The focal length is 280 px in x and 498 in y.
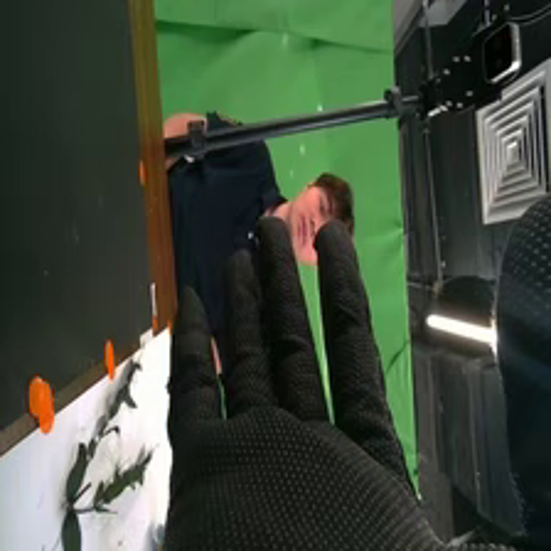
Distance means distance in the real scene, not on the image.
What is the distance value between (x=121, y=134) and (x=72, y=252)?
11.2 cm

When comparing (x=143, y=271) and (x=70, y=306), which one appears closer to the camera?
(x=70, y=306)

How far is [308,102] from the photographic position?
41.89 inches

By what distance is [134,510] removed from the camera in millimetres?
253

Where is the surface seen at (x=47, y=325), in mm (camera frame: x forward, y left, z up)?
(163, 136, -17)

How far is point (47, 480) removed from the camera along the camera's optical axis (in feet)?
0.51

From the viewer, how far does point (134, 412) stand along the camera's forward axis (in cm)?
26.7

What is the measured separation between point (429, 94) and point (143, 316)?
1.657 ft

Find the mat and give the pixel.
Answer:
(67, 185)

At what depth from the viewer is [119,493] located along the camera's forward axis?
231 millimetres

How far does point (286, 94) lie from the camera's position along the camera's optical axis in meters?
1.06

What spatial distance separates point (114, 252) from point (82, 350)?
70 mm

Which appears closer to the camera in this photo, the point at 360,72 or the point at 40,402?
the point at 40,402

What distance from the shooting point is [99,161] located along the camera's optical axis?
0.763 ft

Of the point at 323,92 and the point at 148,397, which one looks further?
the point at 323,92

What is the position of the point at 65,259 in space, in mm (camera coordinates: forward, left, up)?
(182, 141, 5)

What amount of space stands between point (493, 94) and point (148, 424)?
551 mm

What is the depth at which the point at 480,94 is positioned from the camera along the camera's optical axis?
43.6 centimetres

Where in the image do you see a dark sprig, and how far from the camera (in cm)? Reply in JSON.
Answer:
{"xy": [79, 473], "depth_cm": 18.3}
